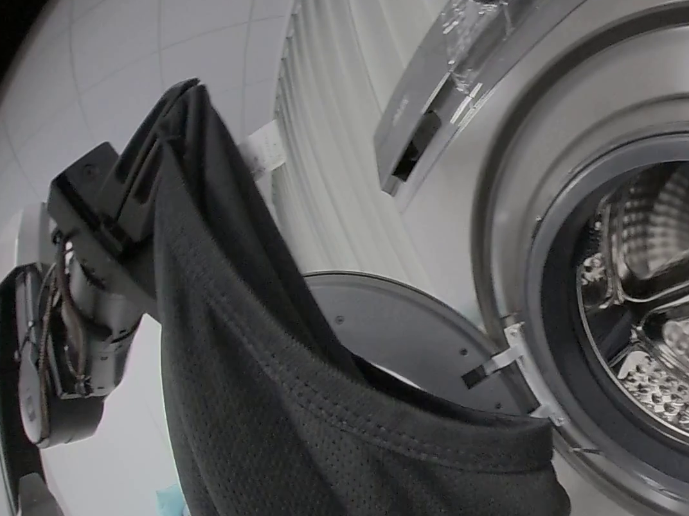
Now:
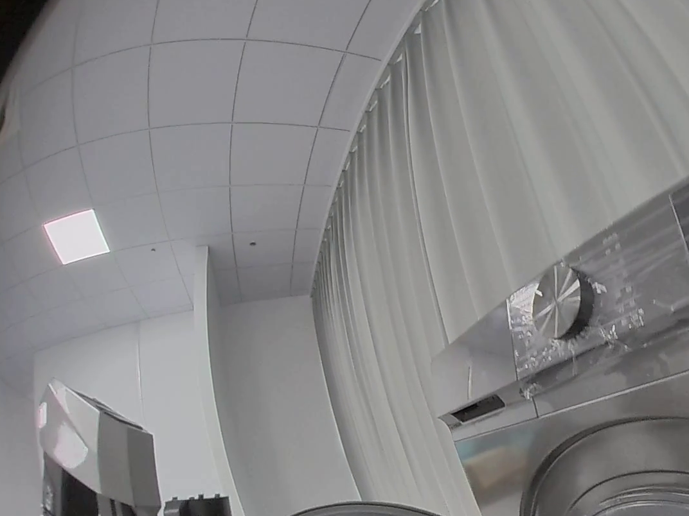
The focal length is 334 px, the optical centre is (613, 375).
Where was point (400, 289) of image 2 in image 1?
[355, 147]
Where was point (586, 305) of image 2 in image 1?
out of view
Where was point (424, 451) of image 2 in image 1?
hidden
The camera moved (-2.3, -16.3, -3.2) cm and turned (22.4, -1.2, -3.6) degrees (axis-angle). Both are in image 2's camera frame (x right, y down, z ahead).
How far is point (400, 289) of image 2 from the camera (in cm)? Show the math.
Match in image 1: (355, 147)
Lens distortion: too large to triangulate
Depth ≈ 134.9 cm
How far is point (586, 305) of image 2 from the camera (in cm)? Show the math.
Match in image 1: out of view, so can't triangulate
Depth ≈ 24.5 cm
